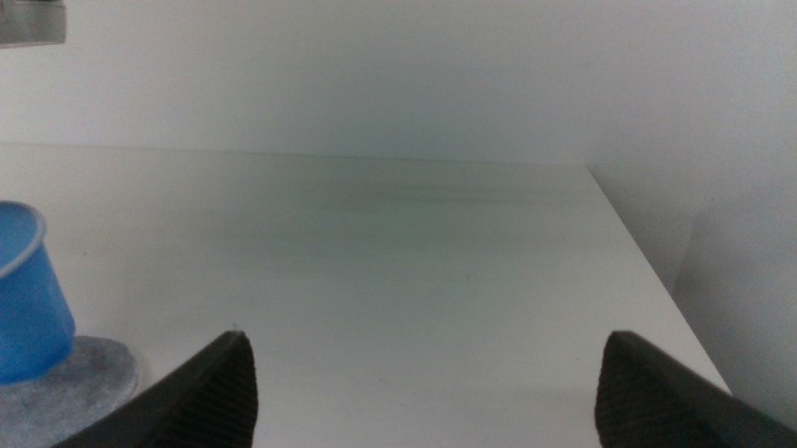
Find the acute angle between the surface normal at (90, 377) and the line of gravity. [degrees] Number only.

3

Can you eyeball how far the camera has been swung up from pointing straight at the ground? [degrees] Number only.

62

